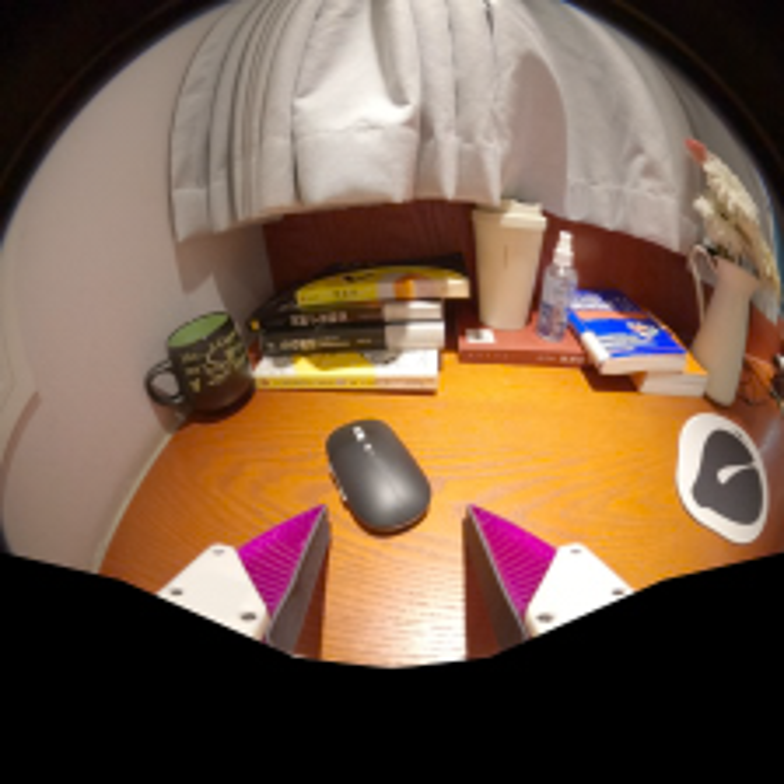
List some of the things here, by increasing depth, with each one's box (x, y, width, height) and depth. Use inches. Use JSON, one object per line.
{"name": "black computer mouse", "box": [326, 420, 104, 112], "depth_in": 8.1}
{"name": "black mug", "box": [144, 312, 108, 104], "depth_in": 10.4}
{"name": "white tumbler", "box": [472, 200, 74, 129], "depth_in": 11.3}
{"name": "book", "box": [567, 290, 119, 84], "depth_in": 11.5}
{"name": "clear spray bottle", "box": [536, 231, 42, 112], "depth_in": 11.7}
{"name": "book", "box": [252, 350, 189, 42], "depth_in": 12.3}
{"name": "book", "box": [259, 322, 185, 35], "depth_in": 12.7}
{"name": "book", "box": [294, 266, 175, 38], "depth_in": 13.5}
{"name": "book", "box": [458, 308, 130, 60], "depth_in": 13.7}
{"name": "book", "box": [245, 298, 199, 34], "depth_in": 14.2}

